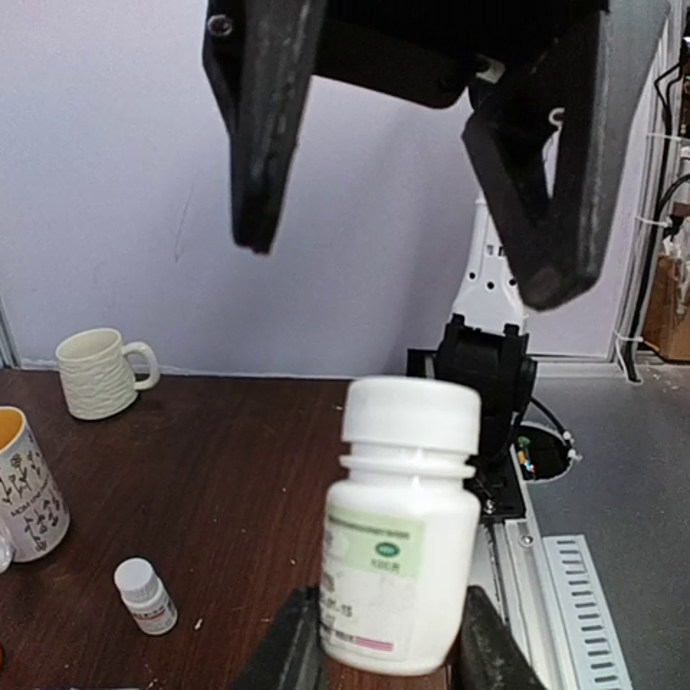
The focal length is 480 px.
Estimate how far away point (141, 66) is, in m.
0.502
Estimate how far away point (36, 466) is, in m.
0.333
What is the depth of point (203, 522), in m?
0.402
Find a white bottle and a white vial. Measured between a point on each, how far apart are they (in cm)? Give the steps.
White bottle: at (403, 516), depth ~ 7.5 cm
White vial: at (144, 595), depth ~ 27.6 cm
Gap in the image plane ~ 21.5 cm
Depth gap = 27.6 - 7.5 = 20.1 cm
Total distance = sqrt(gap in the image plane**2 + depth gap**2) = sqrt(21.5**2 + 20.1**2) = 29.4 cm
